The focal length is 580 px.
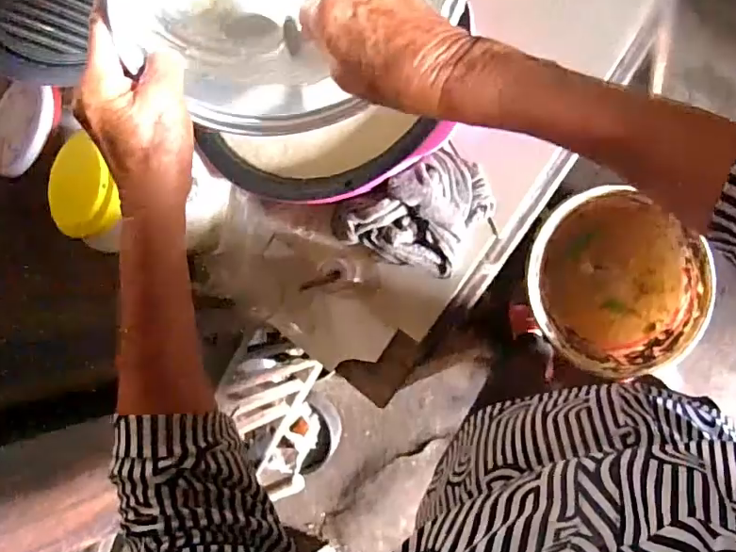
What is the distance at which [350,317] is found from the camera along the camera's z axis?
659 millimetres

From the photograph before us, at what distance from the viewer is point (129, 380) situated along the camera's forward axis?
0.970 feet

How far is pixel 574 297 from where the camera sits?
3.361 feet

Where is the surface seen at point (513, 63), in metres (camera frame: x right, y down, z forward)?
(0.070, -0.105, 0.262)

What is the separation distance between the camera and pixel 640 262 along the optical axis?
3.315 feet

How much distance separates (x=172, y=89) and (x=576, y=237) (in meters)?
0.887

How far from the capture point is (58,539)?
1.746 ft

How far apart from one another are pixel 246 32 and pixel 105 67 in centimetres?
17.2

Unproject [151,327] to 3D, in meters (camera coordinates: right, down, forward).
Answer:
(-0.114, 0.025, 0.289)

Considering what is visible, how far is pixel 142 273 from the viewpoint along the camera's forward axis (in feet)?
0.952

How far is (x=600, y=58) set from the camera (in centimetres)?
70.7

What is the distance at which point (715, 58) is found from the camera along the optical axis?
40.09 inches

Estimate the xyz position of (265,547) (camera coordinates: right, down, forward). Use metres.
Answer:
(-0.062, 0.160, 0.314)

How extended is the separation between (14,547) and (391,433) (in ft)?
3.216

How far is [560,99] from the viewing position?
9.99 inches
